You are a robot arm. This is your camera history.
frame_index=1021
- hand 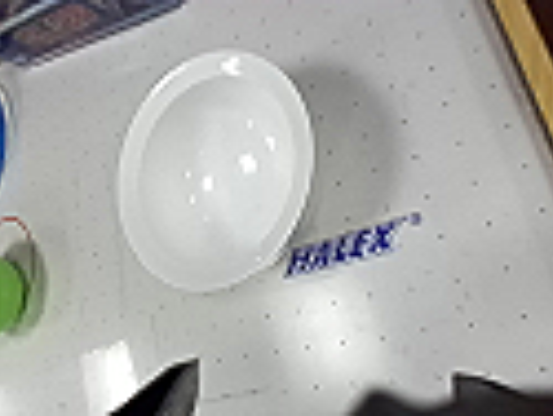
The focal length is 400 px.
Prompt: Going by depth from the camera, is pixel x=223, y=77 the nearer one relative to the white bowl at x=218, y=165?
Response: Yes

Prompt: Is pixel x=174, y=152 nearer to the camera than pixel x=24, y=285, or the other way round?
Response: Pixel x=174, y=152

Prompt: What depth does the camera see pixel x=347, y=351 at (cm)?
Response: ~26.0 cm

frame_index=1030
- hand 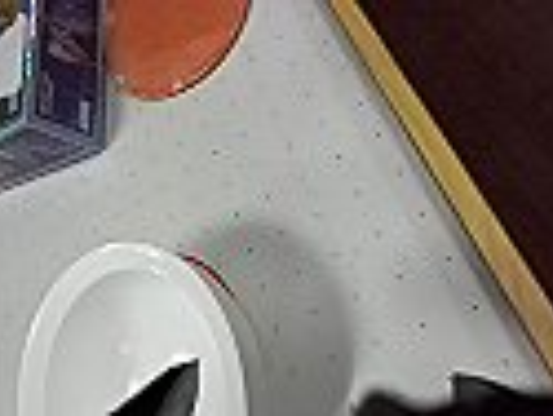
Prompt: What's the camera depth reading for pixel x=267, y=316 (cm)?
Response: ~23.9 cm

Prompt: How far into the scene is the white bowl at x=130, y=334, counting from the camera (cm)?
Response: ~25.8 cm

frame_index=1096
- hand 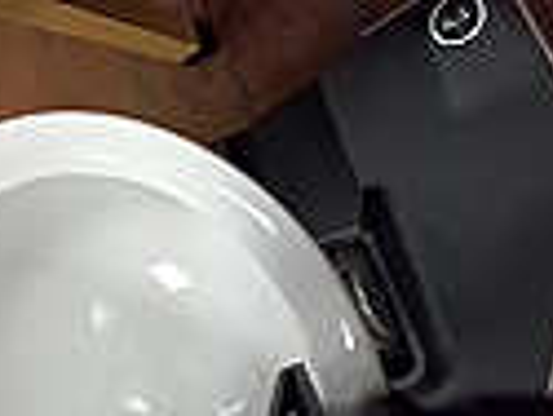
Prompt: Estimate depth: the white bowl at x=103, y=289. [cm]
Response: ~17.5 cm

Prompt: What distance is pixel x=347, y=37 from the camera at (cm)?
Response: ~78.7 cm

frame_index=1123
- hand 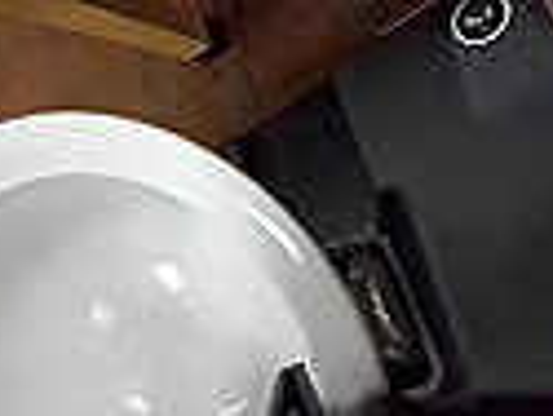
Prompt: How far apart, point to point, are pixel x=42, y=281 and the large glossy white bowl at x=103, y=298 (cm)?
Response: ~2.5 cm

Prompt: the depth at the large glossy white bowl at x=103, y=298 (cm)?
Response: ~16.7 cm

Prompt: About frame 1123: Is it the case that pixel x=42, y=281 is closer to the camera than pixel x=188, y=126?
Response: Yes

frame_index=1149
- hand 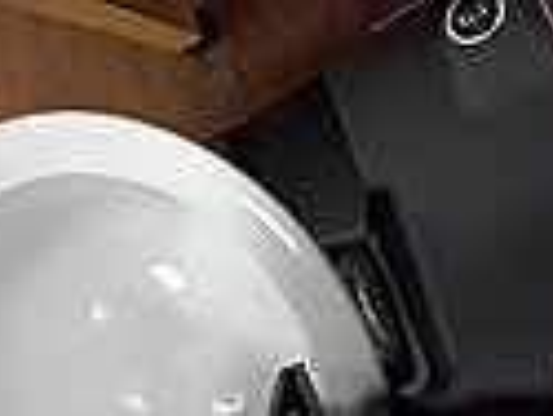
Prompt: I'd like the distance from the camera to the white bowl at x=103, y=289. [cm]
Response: ~17.4 cm

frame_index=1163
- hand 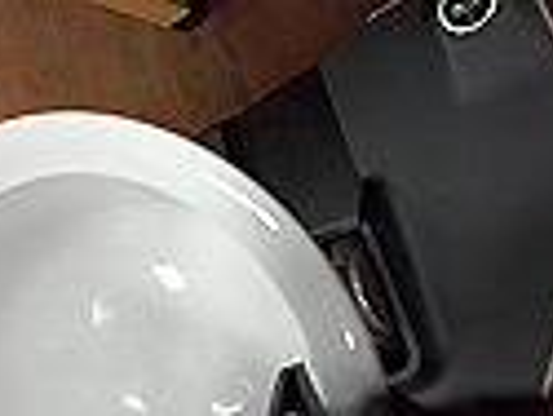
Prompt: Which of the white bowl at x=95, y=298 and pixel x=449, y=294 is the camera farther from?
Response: Pixel x=449, y=294

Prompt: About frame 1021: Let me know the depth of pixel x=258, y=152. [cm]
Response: ~29.5 cm

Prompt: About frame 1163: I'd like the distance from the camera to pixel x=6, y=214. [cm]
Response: ~15.3 cm

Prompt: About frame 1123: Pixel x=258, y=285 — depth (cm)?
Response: ~14.3 cm

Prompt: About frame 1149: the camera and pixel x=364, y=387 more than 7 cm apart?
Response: Yes

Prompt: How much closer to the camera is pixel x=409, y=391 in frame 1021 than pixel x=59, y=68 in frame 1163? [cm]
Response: 103.5 cm

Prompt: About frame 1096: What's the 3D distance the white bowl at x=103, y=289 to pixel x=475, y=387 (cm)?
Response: ~40.0 cm

